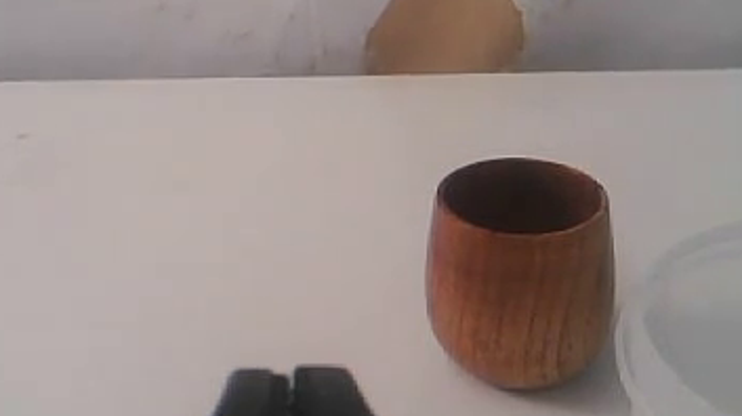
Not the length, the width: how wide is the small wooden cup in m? 0.070
